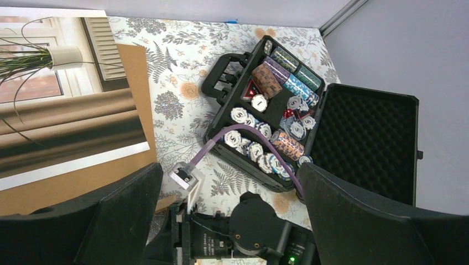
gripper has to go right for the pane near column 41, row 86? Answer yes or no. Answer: no
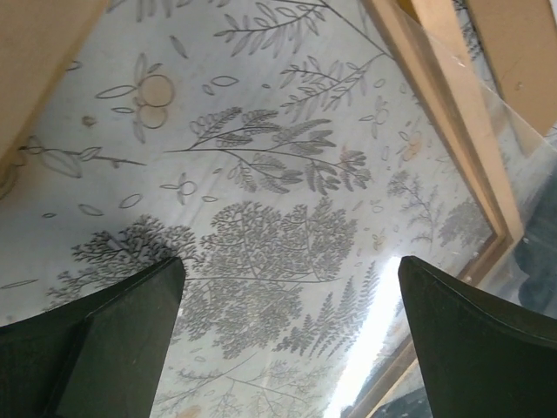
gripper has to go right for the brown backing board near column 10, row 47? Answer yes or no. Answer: no
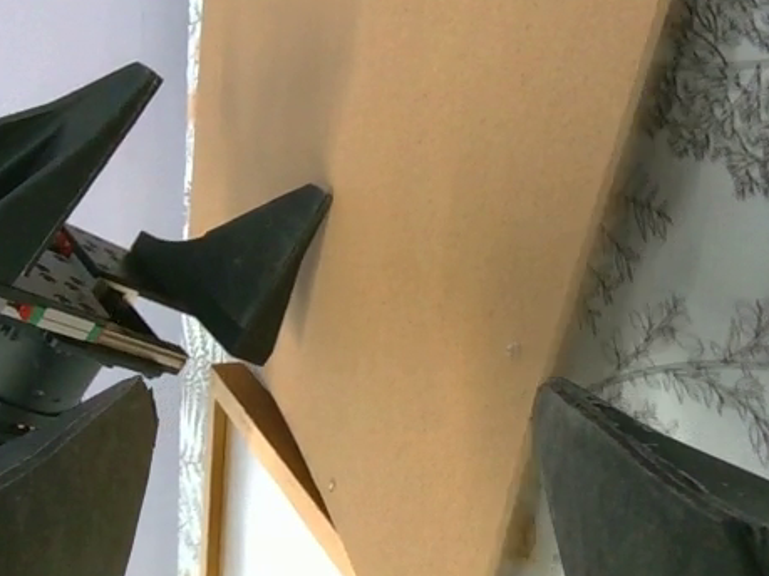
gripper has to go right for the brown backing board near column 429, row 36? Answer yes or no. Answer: yes
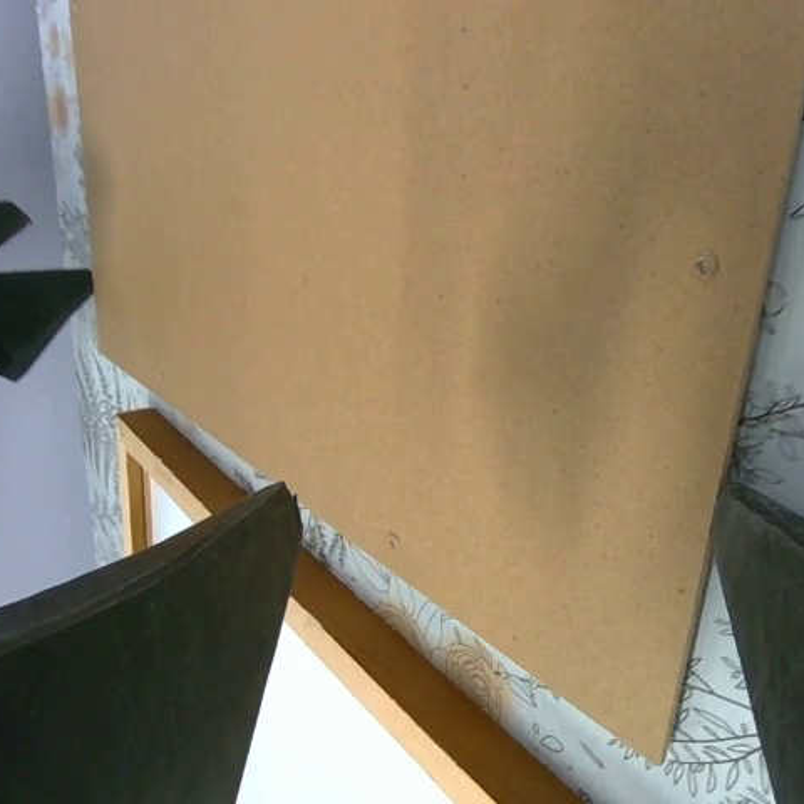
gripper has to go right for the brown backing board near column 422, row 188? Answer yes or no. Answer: no
